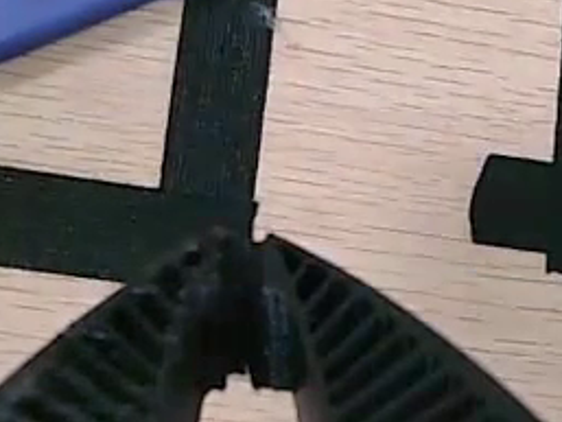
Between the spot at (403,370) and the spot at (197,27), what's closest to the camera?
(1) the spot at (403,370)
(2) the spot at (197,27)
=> (1) the spot at (403,370)
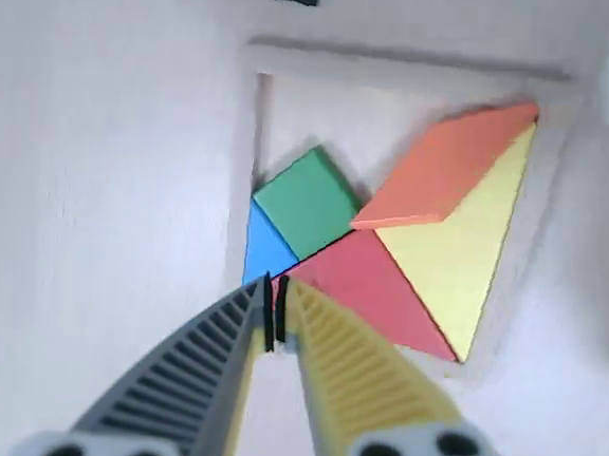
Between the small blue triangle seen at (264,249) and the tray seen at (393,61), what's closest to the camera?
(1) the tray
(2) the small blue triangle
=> (1) the tray
